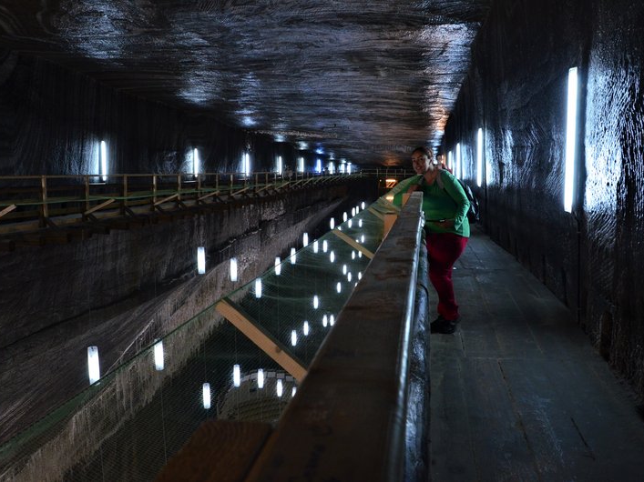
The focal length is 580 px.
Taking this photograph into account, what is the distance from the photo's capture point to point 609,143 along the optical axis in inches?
154

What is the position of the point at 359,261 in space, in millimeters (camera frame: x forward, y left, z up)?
(4043, -260, -143)

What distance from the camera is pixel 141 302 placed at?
1242cm

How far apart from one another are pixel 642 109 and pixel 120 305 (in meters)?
10.4

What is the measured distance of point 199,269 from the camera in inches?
609

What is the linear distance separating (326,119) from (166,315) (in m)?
13.9

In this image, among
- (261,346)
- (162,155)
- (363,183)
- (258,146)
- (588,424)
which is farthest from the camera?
(363,183)

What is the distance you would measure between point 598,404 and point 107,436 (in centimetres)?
255

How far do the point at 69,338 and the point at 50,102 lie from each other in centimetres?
737

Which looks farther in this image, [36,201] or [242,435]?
[36,201]

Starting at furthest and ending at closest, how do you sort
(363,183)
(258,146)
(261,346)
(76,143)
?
1. (363,183)
2. (258,146)
3. (76,143)
4. (261,346)

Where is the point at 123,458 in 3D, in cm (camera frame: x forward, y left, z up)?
(250, 85, -94)

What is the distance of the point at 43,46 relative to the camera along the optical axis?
42.0ft

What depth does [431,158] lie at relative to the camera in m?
5.02

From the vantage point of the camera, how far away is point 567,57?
16.6 ft

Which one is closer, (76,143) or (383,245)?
(383,245)

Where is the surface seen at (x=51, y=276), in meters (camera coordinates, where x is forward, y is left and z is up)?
(9.46, 4.40, -0.57)

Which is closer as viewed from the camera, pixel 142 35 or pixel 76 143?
pixel 142 35

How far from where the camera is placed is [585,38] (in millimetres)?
4483

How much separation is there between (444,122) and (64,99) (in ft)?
53.8

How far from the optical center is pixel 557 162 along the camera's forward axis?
5.68m

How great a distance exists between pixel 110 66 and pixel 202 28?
4947mm

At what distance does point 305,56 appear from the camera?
13.3 metres
